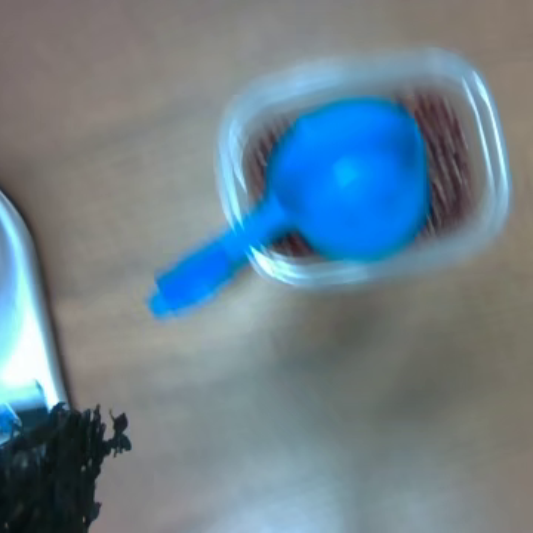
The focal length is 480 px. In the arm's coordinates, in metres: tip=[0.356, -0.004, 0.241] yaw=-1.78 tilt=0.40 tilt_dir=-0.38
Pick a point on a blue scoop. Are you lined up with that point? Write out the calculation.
Blue scoop: pixel (351, 222)
Going straight down, the gripper lands at: (315, 300)
Error right in the picture ~ 0.016 m
Error up in the picture ~ 0.050 m
Picture right, in the arm's axes = (cos(yaw), sin(yaw)) = (cos(-1.78), sin(-1.78)) = (-0.208, -0.978)
Picture up, in the arm's axes = (-sin(yaw), cos(yaw)) = (0.978, -0.208)
Move = error right * picture right + error up * picture up = 0.016 * (-0.208, -0.978) + 0.050 * (0.978, -0.208) = (0.046, -0.026) m
New position = tip + move = (0.356, -0.004) + (0.046, -0.026) = (0.402, -0.030) m
Length of the move = sqrt(0.046**2 + (-0.026)**2) = 0.053 m
Lined up (within 0.02 m)? 0.053 >= 0.02, so no
